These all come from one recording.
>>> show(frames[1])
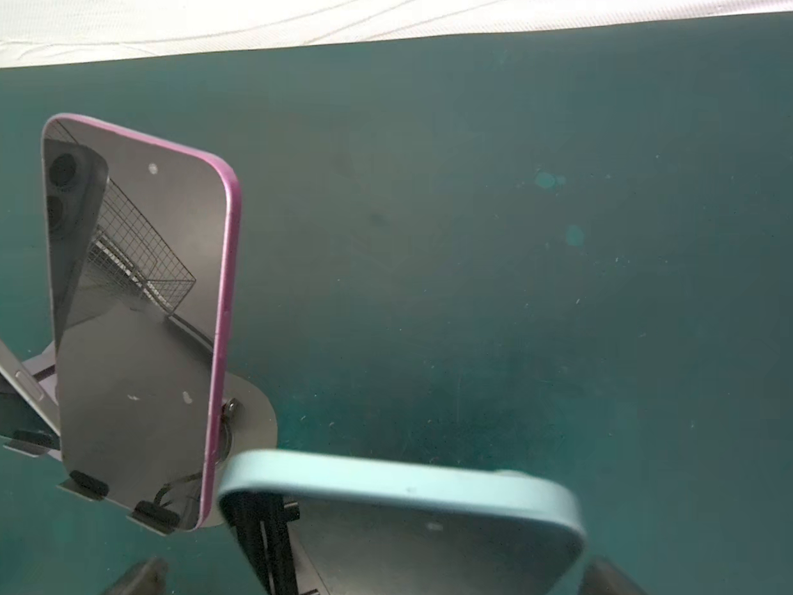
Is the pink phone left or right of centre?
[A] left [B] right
[A]
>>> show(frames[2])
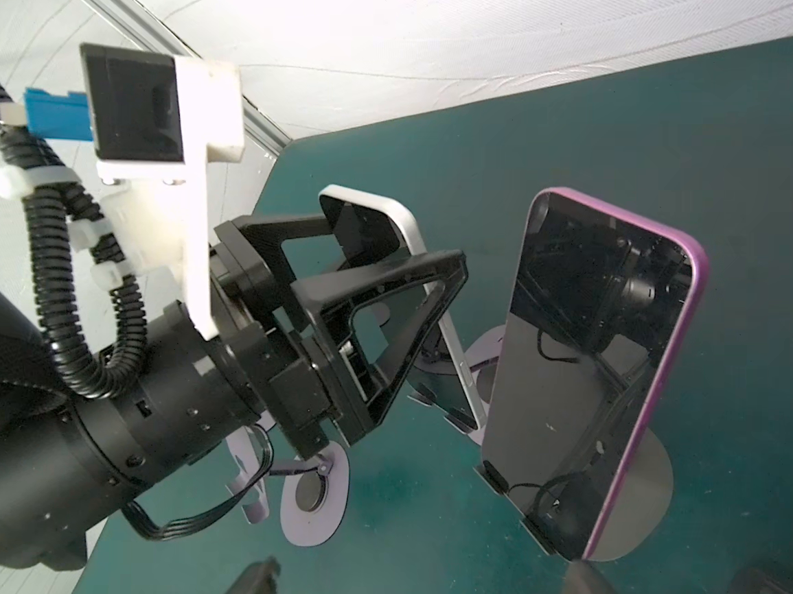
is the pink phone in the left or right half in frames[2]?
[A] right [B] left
[A]
